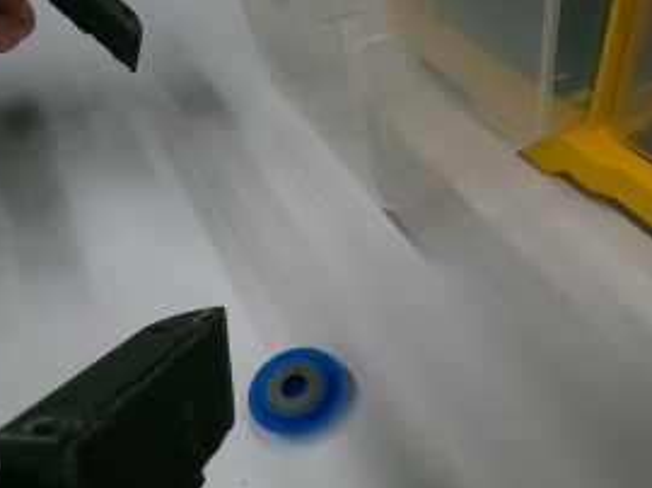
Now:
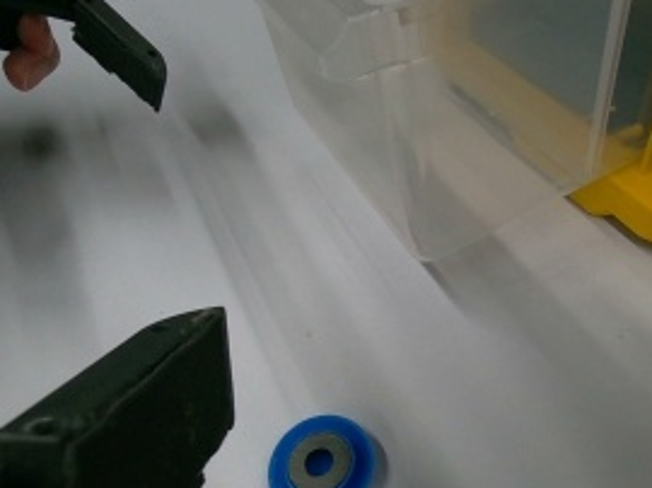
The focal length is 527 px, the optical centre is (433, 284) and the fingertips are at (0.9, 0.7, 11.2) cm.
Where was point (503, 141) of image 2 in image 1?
[464, 107]
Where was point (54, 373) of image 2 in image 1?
[54, 339]
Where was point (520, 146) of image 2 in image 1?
[479, 110]
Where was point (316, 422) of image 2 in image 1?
[291, 354]
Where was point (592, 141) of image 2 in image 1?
[540, 100]
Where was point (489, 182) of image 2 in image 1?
[443, 135]
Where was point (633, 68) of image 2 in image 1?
[579, 39]
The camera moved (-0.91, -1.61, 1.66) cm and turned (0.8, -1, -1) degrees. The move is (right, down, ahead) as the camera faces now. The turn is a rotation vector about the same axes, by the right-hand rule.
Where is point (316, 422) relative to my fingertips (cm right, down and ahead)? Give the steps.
Match in image 1: (291, 354)
Lens distortion: small
With the camera's turn undone = (291, 354) rotated by (-0.8, 1, 1) degrees = (299, 359)
Shift in y = 359 - 422 = -63 px
Pixels from centre = 359 - 284 = 75 px
Depth = (focal length * move down - pixels from centre * move ahead) / shift = (527 * (-1.61) - 75 * 1.66) / (-63) = (-848.47 - 124.5) / (-63) = -972.97 / (-63) = 15.4 cm
Right of the camera = (x - centre x) * depth / focal length = (316 - 433) * 15.4 / 527 = -3.4 cm
Down from the camera = (y - centre y) * depth / focal length = (422 - 284) * 15.4 / 527 = 4.0 cm
From the fingertips = (right, down, depth) - fingertips = (-3.4, 4.0, 15.4) - (0.9, 0.7, 11.2) = (-4.3, 3.3, 4.2) cm
Would the fingertips close on that exact spot? no
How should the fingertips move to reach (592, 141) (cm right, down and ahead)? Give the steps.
Match in image 1: (540, 100)
Lens distortion: small
With the camera's turn undone = (540, 100) rotated by (-0.8, 1, 1) degrees = (552, 110)
Shift in x = 552 - 592 = -40 px
Pixels from centre = 552 - 433 = 119 px
Depth = (focal length * move right - pixels from centre * move ahead) / shift = (527 * (-0.91) - 119 * 1.66) / (-40) = (-479.57 - 197.54) / (-40) = -677.11 / (-40) = 16.9 cm
Right of the camera = (x - centre x) * depth / focal length = (592 - 433) * 16.9 / 527 = 5.1 cm
Down from the camera = (y - centre y) * depth / focal length = (141 - 284) * 16.9 / 527 = -4.6 cm
From the fingertips = (right, down, depth) - fingertips = (5.1, -4.6, 16.9) - (0.9, 0.7, 11.2) = (4.2, -5.3, 5.7) cm
Would the fingertips close on that exact spot? no
